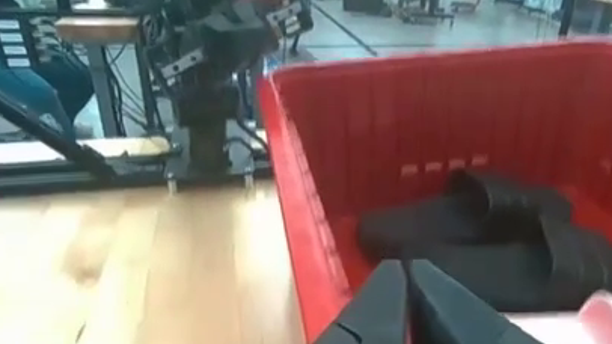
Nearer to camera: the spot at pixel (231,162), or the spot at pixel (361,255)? spot at pixel (361,255)
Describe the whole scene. A red plastic bin sits on a light wooden surface with a pair of black slide sandals inside it. Dark gripper fingers reach in from the bottom edge. Behind the table there is black mechanical equipment with cables and a pale floor.
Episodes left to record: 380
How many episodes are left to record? There are 380 episodes left to record.
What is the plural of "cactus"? The plural of "cactus" is "cacti" or "cactuses".
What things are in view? A red plastic bin, a pair of black slides, a light wooden tabletop, dark gripper fingers and some black robotic equipment are in view.
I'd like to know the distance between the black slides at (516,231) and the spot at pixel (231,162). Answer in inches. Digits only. 16.7
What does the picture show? It shows a gripper's view of a red bin holding black slide sandals on a wooden table.
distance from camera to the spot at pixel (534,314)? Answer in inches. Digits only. 16.4
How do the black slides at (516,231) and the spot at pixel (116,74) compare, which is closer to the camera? black slides at (516,231)
